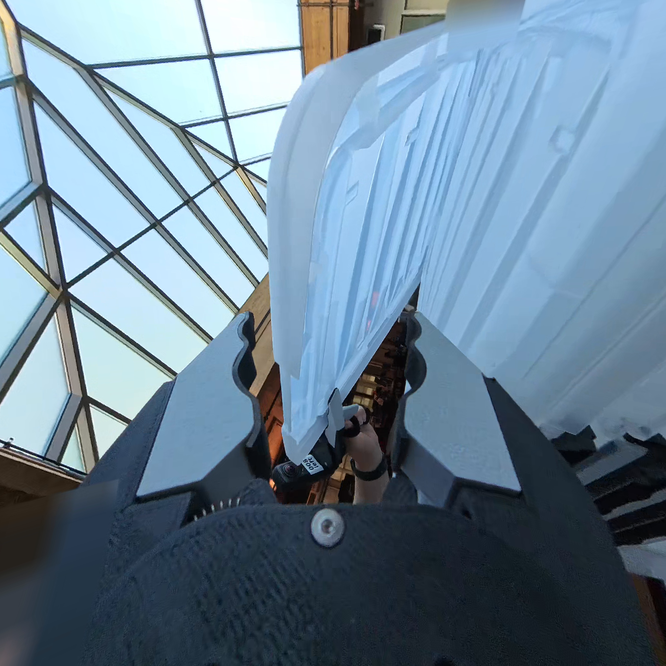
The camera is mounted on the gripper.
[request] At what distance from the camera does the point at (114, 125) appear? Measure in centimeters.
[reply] About 410.4 centimeters
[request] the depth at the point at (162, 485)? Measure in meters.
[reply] About 0.061 meters
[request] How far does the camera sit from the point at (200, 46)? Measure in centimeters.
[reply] About 452.7 centimeters
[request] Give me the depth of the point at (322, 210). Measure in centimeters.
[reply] About 14.8 centimeters
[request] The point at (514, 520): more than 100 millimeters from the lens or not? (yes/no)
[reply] No
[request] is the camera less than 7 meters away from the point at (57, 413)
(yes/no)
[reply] Yes
